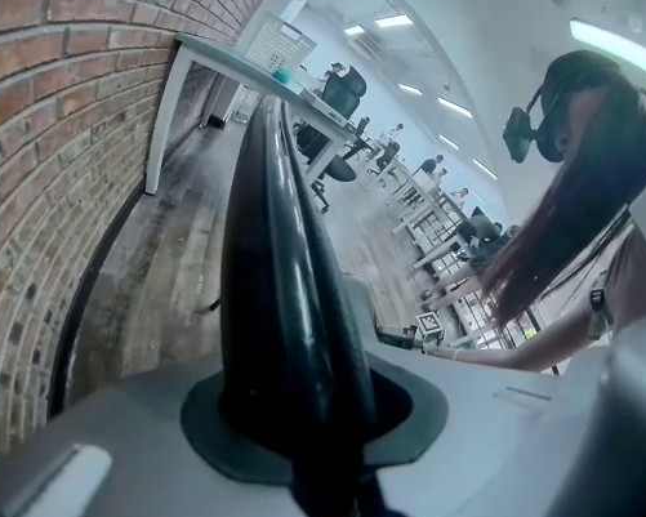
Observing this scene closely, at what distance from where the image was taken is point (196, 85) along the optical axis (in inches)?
30.33

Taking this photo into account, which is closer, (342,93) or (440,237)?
(342,93)

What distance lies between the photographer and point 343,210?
2166 mm

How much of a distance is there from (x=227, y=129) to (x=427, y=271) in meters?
3.345

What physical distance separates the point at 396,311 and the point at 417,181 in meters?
2.265

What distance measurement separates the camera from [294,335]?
65 mm

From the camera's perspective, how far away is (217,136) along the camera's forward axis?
1428 mm

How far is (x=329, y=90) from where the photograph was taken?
1.213 metres

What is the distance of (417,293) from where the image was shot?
7.117ft

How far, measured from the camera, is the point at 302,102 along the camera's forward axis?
59.1cm

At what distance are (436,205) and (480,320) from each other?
72.83 inches

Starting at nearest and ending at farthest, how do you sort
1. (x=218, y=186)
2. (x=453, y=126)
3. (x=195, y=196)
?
1. (x=195, y=196)
2. (x=218, y=186)
3. (x=453, y=126)

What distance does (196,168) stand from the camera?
1.062 meters

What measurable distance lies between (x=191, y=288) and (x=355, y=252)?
1.371 m

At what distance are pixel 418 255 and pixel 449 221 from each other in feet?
2.619

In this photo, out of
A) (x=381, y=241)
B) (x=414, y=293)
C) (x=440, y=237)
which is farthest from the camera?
(x=440, y=237)

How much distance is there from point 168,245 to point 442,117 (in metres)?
5.733

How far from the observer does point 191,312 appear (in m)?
0.650

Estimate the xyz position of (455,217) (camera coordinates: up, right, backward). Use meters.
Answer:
(0.709, 2.419, -3.127)

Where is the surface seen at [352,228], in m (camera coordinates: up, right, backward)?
(0.314, 0.316, -2.036)

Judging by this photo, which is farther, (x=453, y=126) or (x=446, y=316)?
(x=453, y=126)

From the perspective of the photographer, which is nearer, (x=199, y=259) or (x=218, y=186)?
(x=199, y=259)

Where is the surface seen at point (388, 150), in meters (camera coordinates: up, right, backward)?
(2.583, 1.620, -4.170)
